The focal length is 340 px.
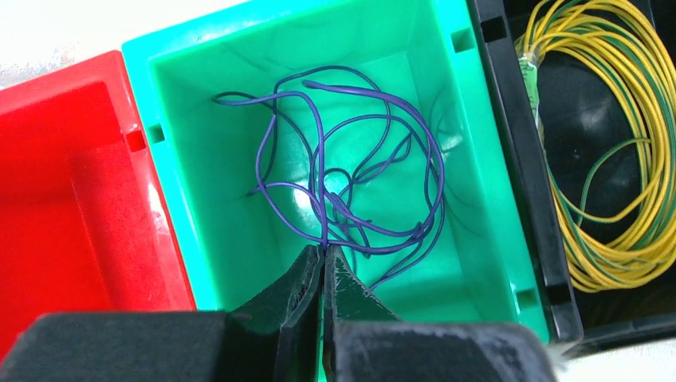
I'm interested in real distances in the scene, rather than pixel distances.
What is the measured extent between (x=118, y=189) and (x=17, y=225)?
0.050 metres

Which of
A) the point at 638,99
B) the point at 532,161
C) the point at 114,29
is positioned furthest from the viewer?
the point at 114,29

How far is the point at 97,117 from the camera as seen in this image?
162 millimetres

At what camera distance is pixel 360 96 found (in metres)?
0.188

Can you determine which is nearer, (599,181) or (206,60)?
(206,60)

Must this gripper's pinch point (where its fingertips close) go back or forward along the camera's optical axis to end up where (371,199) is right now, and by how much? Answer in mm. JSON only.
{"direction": "forward", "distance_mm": 45}

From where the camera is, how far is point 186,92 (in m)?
0.138

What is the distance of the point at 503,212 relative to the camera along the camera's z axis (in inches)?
4.46

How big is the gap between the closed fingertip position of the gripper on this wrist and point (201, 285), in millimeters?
51

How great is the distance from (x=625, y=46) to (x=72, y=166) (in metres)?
0.315

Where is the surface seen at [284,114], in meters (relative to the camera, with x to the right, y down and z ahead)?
(-0.033, -0.045, 0.193)

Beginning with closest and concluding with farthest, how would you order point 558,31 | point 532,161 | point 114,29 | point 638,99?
point 532,161
point 558,31
point 638,99
point 114,29

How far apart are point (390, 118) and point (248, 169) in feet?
0.265

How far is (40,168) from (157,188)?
0.405 ft

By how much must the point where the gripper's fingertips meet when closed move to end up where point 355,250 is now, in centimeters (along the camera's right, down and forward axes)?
(1.5, 0.7, 4.8)

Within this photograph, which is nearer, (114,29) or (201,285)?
(201,285)

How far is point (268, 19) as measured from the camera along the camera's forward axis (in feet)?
0.382

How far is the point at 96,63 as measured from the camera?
0.415ft

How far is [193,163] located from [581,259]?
161 mm

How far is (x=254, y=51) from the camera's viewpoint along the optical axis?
0.133 metres

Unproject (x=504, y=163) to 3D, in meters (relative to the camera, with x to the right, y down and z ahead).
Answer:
(0.053, -0.010, 0.112)

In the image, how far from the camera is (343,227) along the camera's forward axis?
19.0 centimetres

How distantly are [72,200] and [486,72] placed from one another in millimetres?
242

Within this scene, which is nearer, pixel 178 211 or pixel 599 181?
pixel 178 211

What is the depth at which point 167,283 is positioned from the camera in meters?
0.131

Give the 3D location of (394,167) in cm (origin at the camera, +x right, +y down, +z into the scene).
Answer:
(2.8, -1.5, 19.1)

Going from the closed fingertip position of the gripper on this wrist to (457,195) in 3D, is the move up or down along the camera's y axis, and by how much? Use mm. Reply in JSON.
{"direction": "up", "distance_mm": 24}
